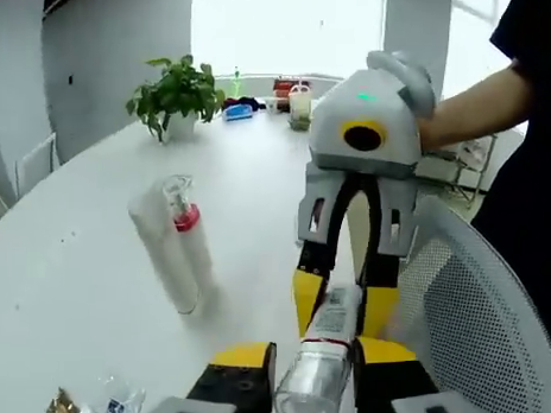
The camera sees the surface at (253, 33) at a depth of 196.4 cm.
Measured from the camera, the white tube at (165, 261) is 22.2 cm away.
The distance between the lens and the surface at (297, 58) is 206.6 cm.
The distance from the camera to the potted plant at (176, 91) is 78.4 cm.
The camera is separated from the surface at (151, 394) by 20.1 cm.
